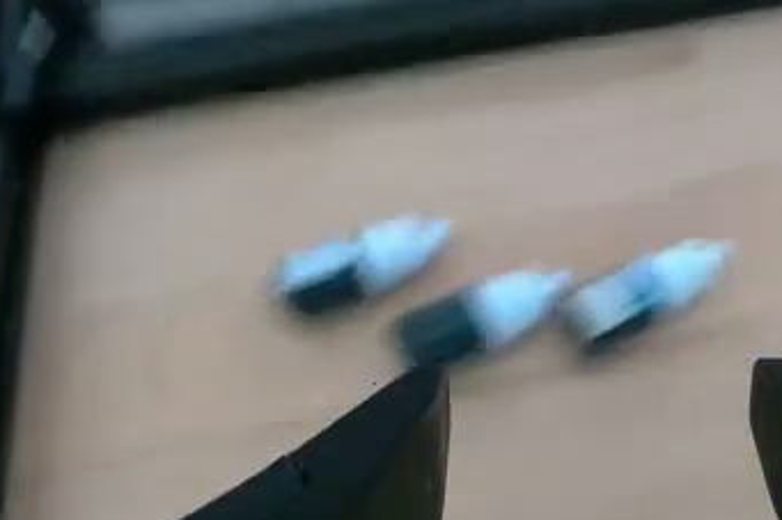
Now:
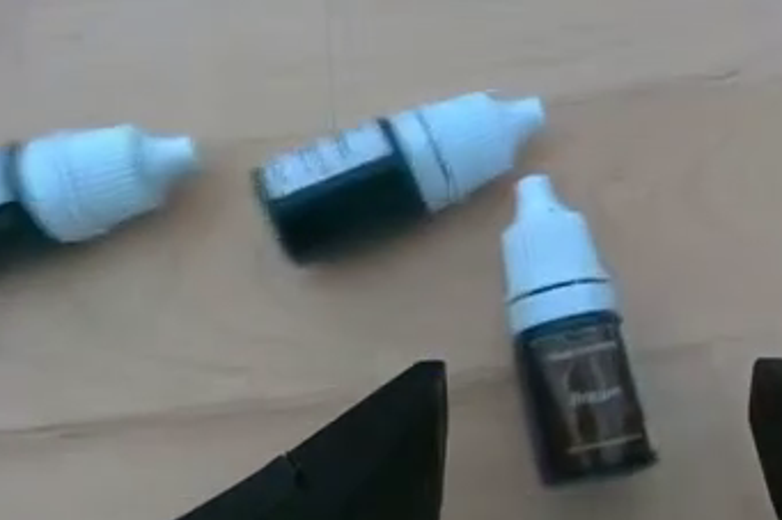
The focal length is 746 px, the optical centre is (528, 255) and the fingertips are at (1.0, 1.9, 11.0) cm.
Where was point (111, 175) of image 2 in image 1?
[405, 249]
